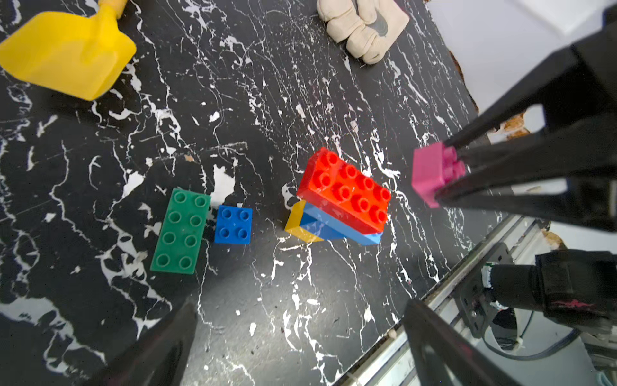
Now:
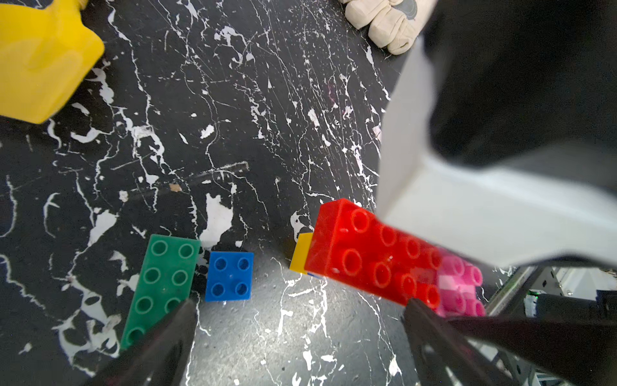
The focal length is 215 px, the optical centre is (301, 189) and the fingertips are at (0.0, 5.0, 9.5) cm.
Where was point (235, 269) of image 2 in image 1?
[238, 218]
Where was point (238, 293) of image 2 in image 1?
[241, 237]
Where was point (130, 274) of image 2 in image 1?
[154, 221]
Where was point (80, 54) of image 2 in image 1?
[116, 52]
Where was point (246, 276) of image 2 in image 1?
[247, 225]
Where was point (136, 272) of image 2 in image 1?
[159, 220]
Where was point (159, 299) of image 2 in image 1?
[180, 236]
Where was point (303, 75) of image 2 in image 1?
[291, 77]
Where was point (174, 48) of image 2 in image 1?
[188, 51]
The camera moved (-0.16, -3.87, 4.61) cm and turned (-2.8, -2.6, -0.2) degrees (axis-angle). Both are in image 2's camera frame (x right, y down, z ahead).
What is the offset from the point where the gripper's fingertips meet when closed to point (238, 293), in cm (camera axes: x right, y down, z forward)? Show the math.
Match in image 1: (241, 237)
Lens distortion: small
Without the rotation = (241, 237) rotated by (2.8, 2.6, 0.2) degrees = (252, 225)
Disparity in y = 225 - 293 = -68 px
Pixels from centre = 225 - 189 = 36 px
Depth = (focal length * move down - pixels from centre * move ahead) / disparity = (215 * (-3.87) - 36 * 4.61) / (-68) = (-832.05 - 165.96) / (-68) = -998.01 / (-68) = 14.7 cm
Right of the camera ≈ -4.3 cm
Down from the camera ≈ 6.7 cm
From the fingertips = (right, down, depth) - fingertips = (-4.3, 6.7, 14.7) - (0.0, 5.0, 9.5) = (-4.3, 1.7, 5.2) cm
Between the fingers? no
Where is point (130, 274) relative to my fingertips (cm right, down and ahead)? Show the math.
Match in image 1: (154, 221)
Lens distortion: small
Without the rotation = (154, 221) rotated by (2.8, 2.6, 0.2) degrees = (169, 209)
Disparity in y = 209 - 274 = -65 px
Pixels from centre = 209 - 189 = 20 px
Depth = (focal length * move down - pixels from centre * move ahead) / disparity = (215 * (-3.87) - 20 * 4.61) / (-65) = (-832.05 - 92.2) / (-65) = -924.25 / (-65) = 14.2 cm
Right of the camera ≈ -11.3 cm
Down from the camera ≈ 5.3 cm
From the fingertips = (right, down, depth) - fingertips = (-11.3, 5.3, 14.2) - (0.0, 5.0, 9.5) = (-11.3, 0.3, 4.7) cm
Between the fingers? no
